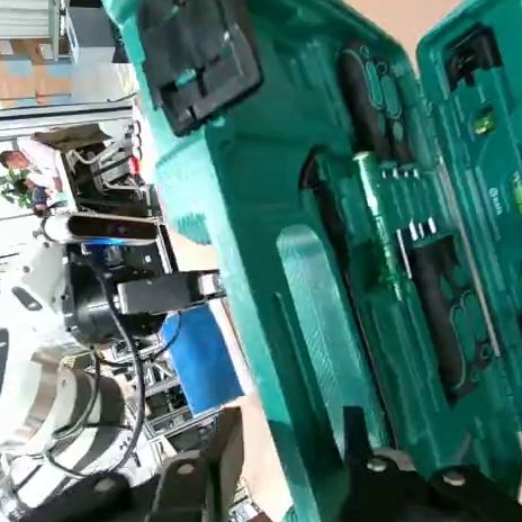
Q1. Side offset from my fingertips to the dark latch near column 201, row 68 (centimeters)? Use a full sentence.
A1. To be in line with the dark latch near column 201, row 68, the fingertips should slide 2.3 centimeters to the left.

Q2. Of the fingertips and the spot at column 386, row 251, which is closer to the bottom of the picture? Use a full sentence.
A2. The fingertips are closer to the bottom edge than the spot at column 386, row 251.

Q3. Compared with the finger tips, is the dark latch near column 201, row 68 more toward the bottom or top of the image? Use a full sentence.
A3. The dark latch near column 201, row 68 is nearer the top of the image than the finger tips.

